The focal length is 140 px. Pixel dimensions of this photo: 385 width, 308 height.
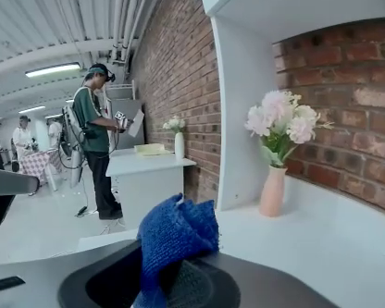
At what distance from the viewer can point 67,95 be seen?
302.8 cm

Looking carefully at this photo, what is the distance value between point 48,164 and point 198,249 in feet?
9.99

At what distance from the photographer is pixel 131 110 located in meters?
2.08

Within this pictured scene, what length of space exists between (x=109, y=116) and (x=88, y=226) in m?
1.64

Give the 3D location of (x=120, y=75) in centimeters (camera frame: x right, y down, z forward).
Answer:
(-173.3, -209.6, 311.1)

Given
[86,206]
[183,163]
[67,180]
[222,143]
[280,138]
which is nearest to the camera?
[280,138]

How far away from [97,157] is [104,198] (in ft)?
1.48

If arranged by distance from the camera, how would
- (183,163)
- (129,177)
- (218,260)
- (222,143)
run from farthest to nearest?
(183,163)
(129,177)
(222,143)
(218,260)

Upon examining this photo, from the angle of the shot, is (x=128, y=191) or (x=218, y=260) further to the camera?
(x=128, y=191)

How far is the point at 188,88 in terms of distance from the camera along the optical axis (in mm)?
1012

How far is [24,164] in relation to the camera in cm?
142.6

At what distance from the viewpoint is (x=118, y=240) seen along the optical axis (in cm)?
22.8

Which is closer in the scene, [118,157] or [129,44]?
[118,157]

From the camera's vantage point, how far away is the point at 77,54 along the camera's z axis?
2.02 m

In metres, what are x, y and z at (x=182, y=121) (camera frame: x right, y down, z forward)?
(-0.074, -0.242, 1.056)

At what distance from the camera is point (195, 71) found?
902 millimetres

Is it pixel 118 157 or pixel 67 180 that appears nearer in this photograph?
pixel 118 157

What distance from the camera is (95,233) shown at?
1.07 m

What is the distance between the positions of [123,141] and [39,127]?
11.582 feet

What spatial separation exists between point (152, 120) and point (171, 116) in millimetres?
670

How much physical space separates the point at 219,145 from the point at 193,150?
282 mm

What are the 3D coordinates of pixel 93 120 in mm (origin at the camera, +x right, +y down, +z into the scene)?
(-834, -320, 1027)

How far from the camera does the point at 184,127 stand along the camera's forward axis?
1.13 metres
